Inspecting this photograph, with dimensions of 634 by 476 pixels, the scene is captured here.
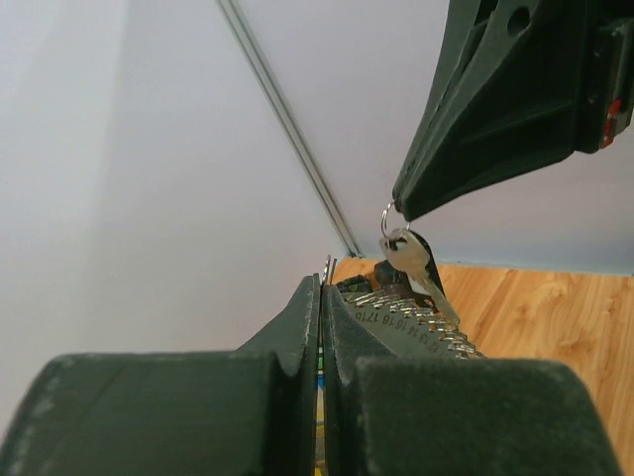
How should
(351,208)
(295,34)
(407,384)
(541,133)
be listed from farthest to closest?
(351,208) > (295,34) > (541,133) > (407,384)

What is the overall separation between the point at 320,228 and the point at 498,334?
53.1 cm

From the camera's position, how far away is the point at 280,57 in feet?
2.75

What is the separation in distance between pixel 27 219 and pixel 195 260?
290 mm

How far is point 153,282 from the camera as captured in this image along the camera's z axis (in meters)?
0.74

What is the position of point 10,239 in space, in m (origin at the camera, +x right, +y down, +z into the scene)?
(-0.485, -0.003, 0.592)

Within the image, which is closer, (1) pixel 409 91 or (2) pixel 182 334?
(1) pixel 409 91

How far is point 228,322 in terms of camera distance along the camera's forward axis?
0.85m

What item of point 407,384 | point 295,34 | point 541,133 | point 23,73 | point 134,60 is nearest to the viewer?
point 407,384

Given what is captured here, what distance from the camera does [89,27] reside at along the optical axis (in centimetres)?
65.5

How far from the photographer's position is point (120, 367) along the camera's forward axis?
0.03 m

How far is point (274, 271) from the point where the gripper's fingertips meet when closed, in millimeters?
791

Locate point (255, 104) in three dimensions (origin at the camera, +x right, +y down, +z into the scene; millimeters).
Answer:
(-156, -312, 882)

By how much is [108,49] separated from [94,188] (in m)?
0.25

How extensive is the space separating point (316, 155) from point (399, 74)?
318 mm

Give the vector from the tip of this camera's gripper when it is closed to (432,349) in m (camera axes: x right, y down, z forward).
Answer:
(0.046, 0.026, 0.010)

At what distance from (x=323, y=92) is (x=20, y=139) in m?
0.55

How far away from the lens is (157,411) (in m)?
0.03

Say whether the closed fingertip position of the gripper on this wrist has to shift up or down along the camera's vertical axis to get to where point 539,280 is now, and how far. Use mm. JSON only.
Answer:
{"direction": "down", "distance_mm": 50}

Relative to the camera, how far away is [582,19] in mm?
135

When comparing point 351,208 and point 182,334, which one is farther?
point 351,208

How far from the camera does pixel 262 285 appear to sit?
0.91 metres

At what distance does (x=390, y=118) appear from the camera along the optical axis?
0.77 m

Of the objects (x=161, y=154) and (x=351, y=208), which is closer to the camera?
(x=161, y=154)

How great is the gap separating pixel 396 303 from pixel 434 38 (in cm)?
60.4

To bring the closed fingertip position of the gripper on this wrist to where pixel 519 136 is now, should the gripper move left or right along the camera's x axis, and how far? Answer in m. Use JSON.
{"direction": "right", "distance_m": 0.086}

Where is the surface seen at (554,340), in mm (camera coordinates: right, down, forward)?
(346, 148, 573)
